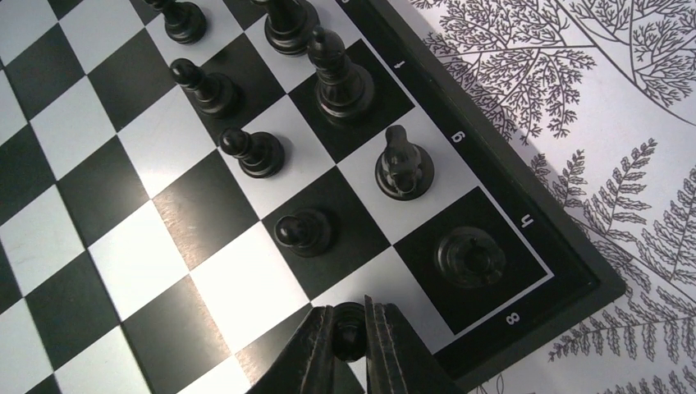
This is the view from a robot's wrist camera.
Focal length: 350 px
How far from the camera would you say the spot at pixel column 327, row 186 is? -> 11.5 cm.
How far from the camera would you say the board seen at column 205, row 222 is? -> 12.3 cm.
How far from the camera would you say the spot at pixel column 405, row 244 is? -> 10.8 cm.
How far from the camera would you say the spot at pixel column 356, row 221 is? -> 11.2 cm.
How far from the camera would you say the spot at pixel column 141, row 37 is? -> 13.9 cm.
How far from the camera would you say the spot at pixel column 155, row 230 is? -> 12.6 cm.
